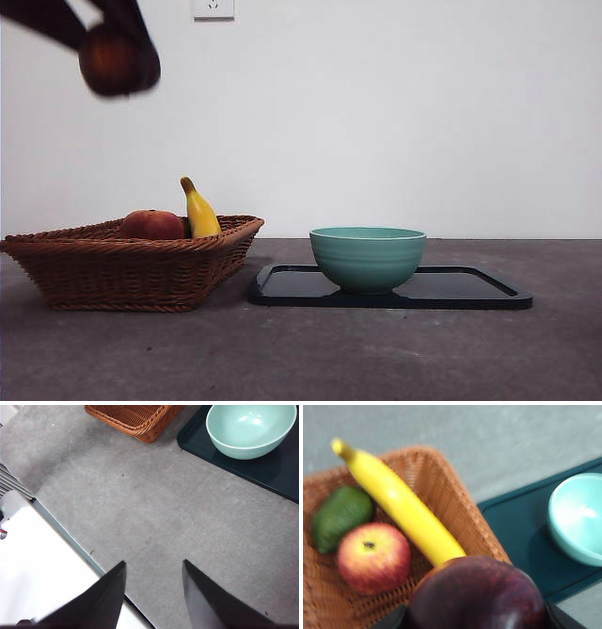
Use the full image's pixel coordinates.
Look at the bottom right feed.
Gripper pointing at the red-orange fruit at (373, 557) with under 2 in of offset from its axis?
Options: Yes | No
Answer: No
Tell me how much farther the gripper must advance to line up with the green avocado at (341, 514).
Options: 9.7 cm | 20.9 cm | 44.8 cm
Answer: 20.9 cm
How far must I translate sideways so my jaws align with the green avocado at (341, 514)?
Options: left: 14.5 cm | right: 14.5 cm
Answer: left: 14.5 cm
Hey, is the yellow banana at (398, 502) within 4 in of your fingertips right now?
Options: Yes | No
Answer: No
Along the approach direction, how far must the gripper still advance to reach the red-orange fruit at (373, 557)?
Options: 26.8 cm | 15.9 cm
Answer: 15.9 cm
